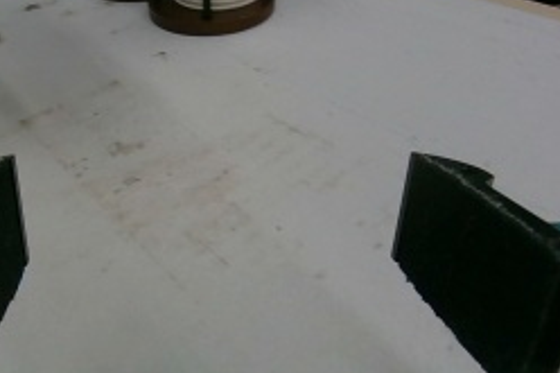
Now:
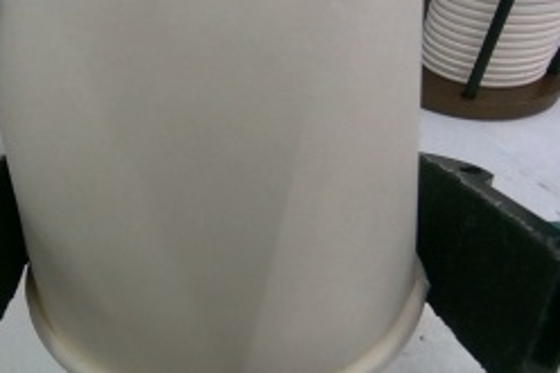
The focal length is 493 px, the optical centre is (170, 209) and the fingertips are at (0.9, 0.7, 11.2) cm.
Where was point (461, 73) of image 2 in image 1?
[196, 2]
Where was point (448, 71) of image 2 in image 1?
[186, 1]
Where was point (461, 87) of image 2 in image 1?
[199, 12]
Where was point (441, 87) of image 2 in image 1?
[187, 15]
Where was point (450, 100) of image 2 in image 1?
[193, 23]
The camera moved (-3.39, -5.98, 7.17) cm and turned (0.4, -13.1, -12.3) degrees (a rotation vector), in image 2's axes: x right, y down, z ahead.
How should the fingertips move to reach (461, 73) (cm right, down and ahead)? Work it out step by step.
Same point in image 1: (196, 2)
Lens distortion: small
With the camera's turn undone = (196, 2) rotated by (-0.4, 13.1, 12.3) degrees = (358, 19)
Parallax in x = 358 − 461 = -103 px
Pixels from centre = 358 − 170 = 188 px
Depth = (focal length × move right − pixels from centre × move ahead) ÷ parallax = (493 × (-3.39) − 188 × 7.17) ÷ (-103) = (-1671.27 − 1347.96) ÷ (-103) = -3019.23 ÷ (-103) = 29.3 cm
Right of the camera ≈ 17.5 cm
Down from the camera ≈ -8.2 cm
Offset = (right, down, depth) − fingertips = (17.5, -8.2, 29.3) − (0.9, 0.7, 11.2) = (16.6, -8.9, 18.1) cm
Would closing now pinch that exact spot? no
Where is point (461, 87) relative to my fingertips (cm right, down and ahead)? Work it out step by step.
Same point in image 1: (199, 12)
Lens distortion: small
With the camera's turn undone = (199, 12) rotated by (-0.4, 13.1, 12.3) degrees = (359, 30)
Parallax in x = 359 − 461 = -102 px
Pixels from centre = 359 − 170 = 189 px
Depth = (focal length × move right − pixels from centre × move ahead) ÷ parallax = (493 × (-3.39) − 189 × 7.17) ÷ (-102) = (-1671.27 − 1355.13) ÷ (-102) = -3026.4 ÷ (-102) = 29.7 cm
Right of the camera ≈ 17.7 cm
Down from the camera ≈ -7.5 cm
Offset = (right, down, depth) − fingertips = (17.7, -7.5, 29.7) − (0.9, 0.7, 11.2) = (16.8, -8.2, 18.5) cm
Would closing now pinch that exact spot? no
